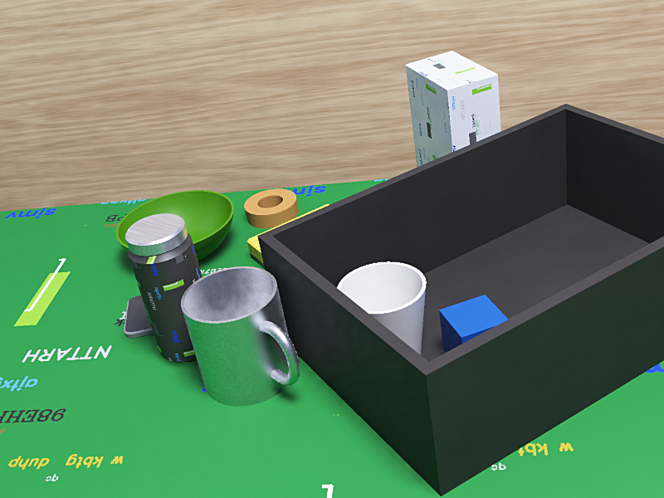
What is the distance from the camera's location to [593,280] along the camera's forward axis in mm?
662

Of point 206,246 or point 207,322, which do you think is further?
point 206,246

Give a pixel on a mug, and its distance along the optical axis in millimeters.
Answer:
(242, 343), 748 millimeters

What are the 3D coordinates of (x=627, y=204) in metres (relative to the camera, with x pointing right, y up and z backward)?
(0.307, 0.046, -0.905)

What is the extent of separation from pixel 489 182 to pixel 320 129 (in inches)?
23.50

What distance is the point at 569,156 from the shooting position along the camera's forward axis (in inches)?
37.52

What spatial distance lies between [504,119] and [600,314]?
0.791 m

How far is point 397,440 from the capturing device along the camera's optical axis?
694 millimetres

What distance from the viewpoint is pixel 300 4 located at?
135.5 centimetres

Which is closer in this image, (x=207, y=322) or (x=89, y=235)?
(x=207, y=322)

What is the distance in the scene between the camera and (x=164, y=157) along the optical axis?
1.527 meters

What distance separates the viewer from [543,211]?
3.193 ft

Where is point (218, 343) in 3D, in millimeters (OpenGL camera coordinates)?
(-97, -81, -748)

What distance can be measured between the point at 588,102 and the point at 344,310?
33.74 inches

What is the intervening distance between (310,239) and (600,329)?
0.909ft

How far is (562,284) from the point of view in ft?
2.826

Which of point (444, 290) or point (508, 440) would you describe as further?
point (444, 290)

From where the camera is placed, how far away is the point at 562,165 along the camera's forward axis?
96.0 cm
